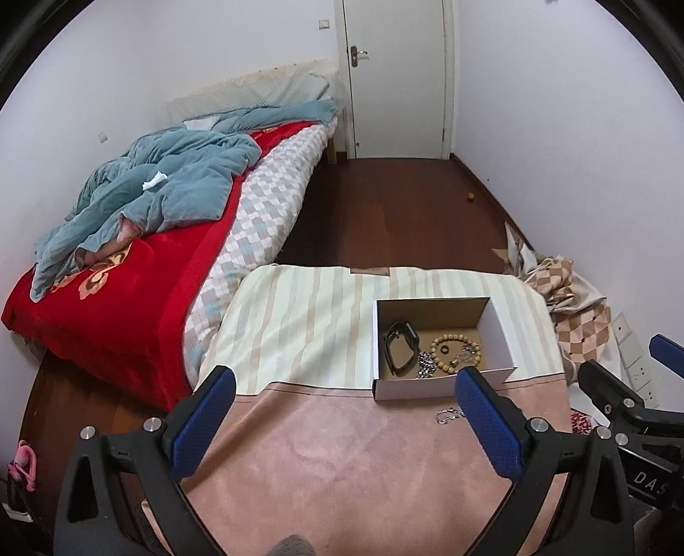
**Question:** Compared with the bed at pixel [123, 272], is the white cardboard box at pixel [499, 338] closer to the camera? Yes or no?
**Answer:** yes

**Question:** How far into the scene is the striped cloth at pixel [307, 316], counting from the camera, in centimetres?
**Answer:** I'd say 43.2cm.

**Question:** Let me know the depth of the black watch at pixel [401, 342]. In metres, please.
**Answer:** Approximately 0.390m.

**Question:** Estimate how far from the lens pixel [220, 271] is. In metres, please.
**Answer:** Roughly 0.500m.

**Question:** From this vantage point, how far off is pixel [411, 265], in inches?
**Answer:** It's roughly 47.0in from the lens.

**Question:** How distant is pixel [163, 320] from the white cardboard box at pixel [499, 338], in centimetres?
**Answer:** Looks like 53.1cm.

